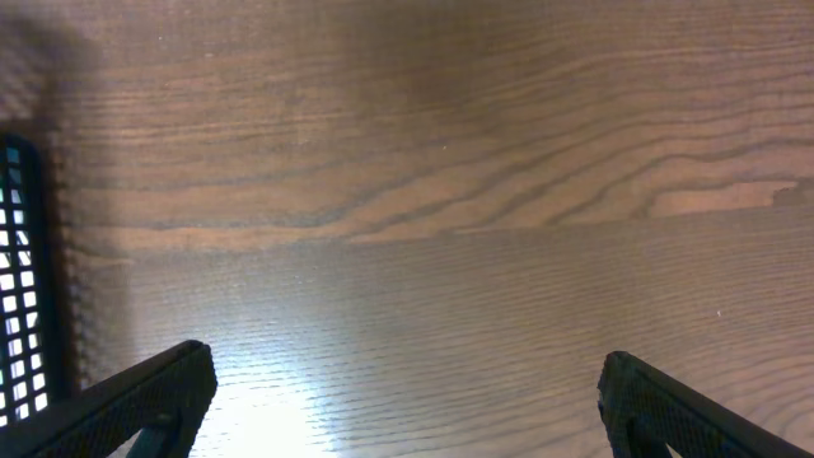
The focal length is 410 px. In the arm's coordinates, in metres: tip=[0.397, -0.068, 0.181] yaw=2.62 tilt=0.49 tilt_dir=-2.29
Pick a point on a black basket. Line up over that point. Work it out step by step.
Black basket: pixel (34, 386)
Where the gripper would land: (375, 290)
Offset right in the picture ≈ -0.203 m
Offset up in the picture ≈ -0.053 m
Picture right, in the arm's axes = (cos(yaw), sin(yaw)) = (cos(2.62), sin(2.62)) = (-0.867, 0.498)
Picture up, in the arm's axes = (-sin(yaw), cos(yaw)) = (-0.498, -0.867)
Move = offset right * picture right + offset up * picture up = -0.203 * (-0.867, 0.498) + (-0.053) * (-0.498, -0.867) = (0.202, -0.055) m
Goal = tip + move = (0.397, -0.068) + (0.202, -0.055) = (0.599, -0.123) m
Distance to move = sqrt(0.202^2 + (-0.055)^2) = 0.209 m
Lined up to begin with (within 0.02 m)? 0.209 >= 0.02, so no
